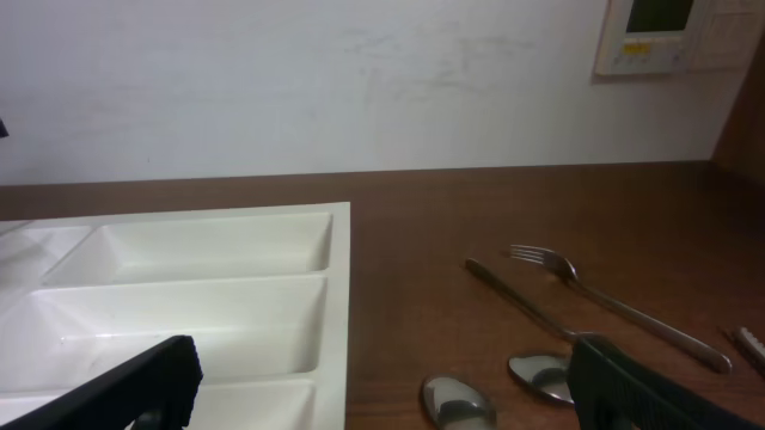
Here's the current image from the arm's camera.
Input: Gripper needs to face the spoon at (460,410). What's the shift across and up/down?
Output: Right 55 millimeters and down 160 millimeters.
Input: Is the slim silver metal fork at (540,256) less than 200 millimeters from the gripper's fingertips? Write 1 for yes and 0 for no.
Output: 0
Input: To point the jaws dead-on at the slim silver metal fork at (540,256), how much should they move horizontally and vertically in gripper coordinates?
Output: Right 169 millimeters and down 140 millimeters.
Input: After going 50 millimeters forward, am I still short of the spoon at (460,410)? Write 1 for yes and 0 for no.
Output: 1
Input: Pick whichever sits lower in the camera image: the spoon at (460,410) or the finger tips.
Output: The spoon at (460,410).
